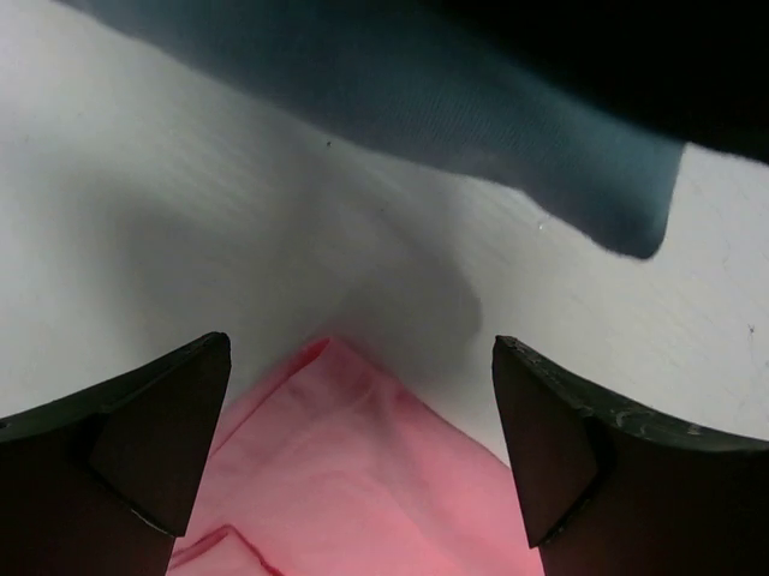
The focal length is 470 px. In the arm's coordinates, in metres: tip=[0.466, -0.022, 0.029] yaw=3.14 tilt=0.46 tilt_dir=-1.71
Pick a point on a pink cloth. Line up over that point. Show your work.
Pink cloth: at (334, 477)
Going straight down, the gripper lands at: (357, 324)
Gap right in the image ≈ -0.011 m
Gap up in the image ≈ -0.074 m
Image right, in the arm's axes = (cos(yaw), sin(yaw)) = (cos(3.14), sin(3.14)) = (-1.000, 0.002)
Image up, in the arm's axes = (-sin(yaw), cos(yaw)) = (-0.002, -1.000)
Move = gap right × image right + gap up × image up = -0.011 × (-1.000, 0.002) + (-0.074) × (-0.002, -1.000) = (0.011, 0.074) m
Target = tip + move = (0.466, -0.022) + (0.011, 0.074) = (0.477, 0.052) m
Length of the move = √(0.011² + 0.074²) = 0.075 m
Lined up before the move (within 0.02 m)? 0.075 ≥ 0.02, so no
